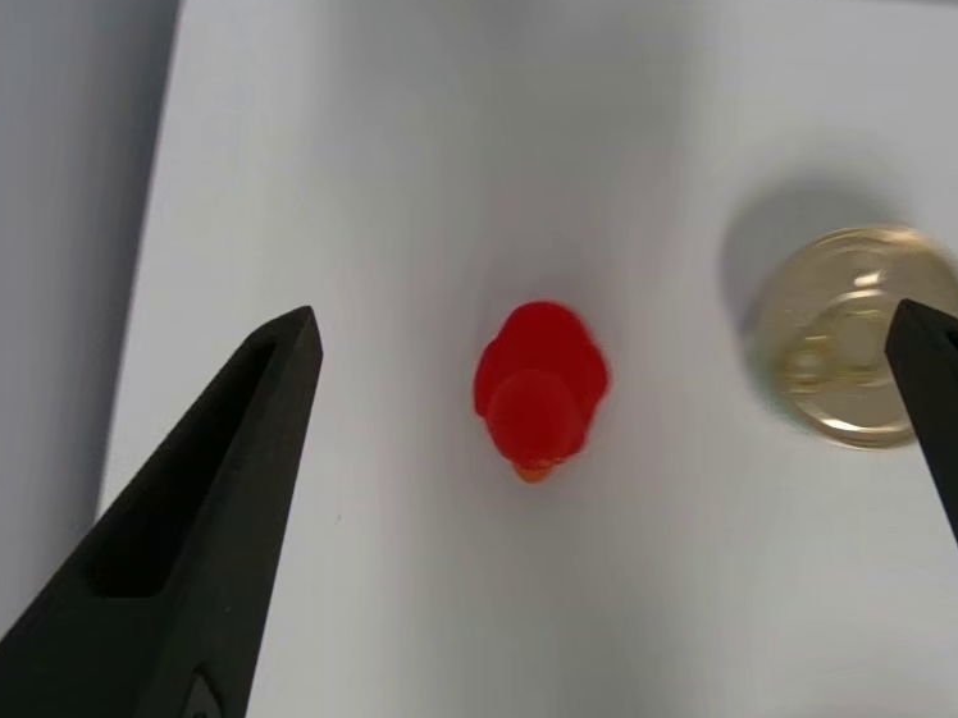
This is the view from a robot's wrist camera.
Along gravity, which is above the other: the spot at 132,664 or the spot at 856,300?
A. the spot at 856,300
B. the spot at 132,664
B
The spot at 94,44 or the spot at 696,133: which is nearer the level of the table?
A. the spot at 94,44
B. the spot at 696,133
B
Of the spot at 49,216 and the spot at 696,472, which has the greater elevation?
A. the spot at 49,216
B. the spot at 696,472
A
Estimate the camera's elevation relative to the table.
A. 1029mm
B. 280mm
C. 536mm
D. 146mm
B
